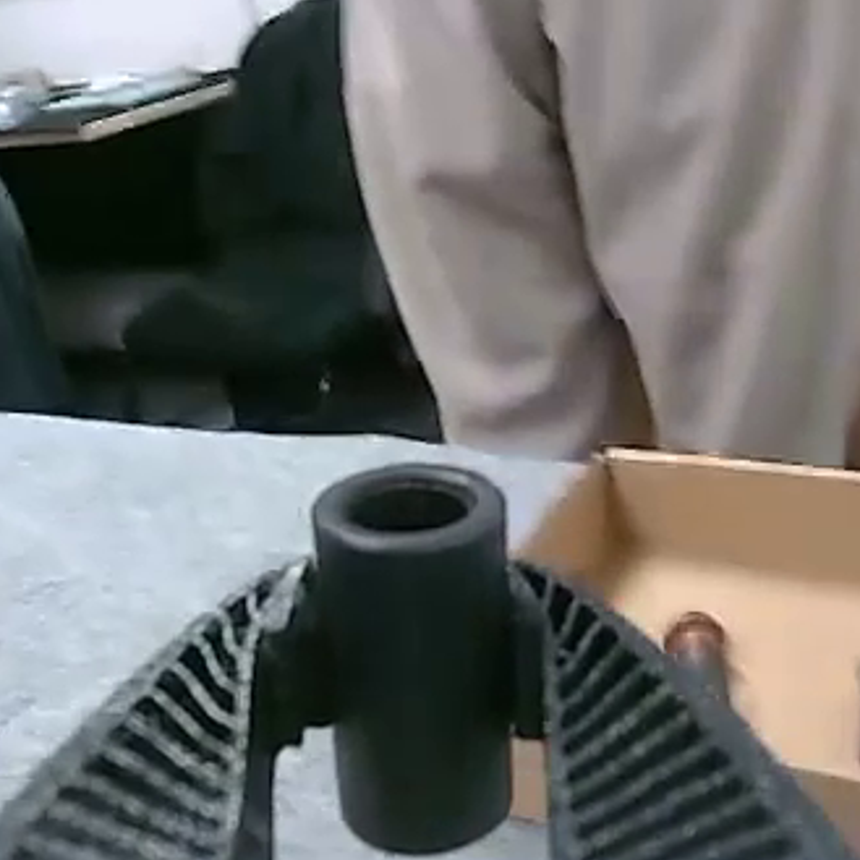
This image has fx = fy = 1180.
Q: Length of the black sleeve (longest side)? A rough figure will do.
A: 0.04 meters
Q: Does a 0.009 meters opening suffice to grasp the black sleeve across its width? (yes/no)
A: no
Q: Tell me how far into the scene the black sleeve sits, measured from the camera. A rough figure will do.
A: 0.12 meters
